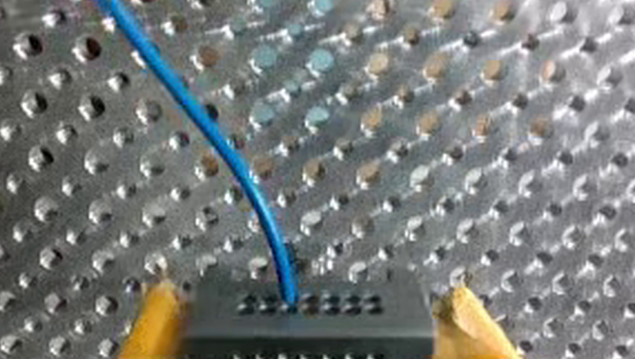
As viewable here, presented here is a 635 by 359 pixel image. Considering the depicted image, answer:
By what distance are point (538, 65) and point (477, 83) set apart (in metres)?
0.021

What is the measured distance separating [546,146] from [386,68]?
0.216ft

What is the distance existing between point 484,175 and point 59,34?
159mm

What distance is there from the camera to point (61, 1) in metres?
0.226

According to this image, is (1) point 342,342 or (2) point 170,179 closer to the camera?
(1) point 342,342

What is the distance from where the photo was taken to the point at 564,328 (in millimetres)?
273

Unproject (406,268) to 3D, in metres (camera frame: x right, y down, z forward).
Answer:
(0.035, 0.035, 0.263)

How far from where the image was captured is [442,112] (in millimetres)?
242

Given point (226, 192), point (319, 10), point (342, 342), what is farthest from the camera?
point (226, 192)

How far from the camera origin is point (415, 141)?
245 mm

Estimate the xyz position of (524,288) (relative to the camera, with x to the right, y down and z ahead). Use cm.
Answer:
(8.2, 4.3, 26.6)

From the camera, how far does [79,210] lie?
25.1cm

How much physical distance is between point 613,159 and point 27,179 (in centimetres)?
21.6

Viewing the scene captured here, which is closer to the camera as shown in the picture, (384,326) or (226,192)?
(384,326)

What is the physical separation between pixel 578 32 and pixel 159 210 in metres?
0.162

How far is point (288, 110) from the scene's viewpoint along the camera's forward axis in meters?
0.241

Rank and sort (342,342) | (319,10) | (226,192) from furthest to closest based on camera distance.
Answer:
(226,192), (319,10), (342,342)

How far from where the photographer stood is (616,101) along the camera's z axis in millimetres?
242

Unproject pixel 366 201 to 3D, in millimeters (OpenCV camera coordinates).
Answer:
(18, 8, 253)

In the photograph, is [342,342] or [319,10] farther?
[319,10]

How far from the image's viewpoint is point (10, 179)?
0.246 meters

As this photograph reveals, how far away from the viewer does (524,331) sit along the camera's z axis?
10.75 inches

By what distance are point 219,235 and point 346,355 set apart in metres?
0.163
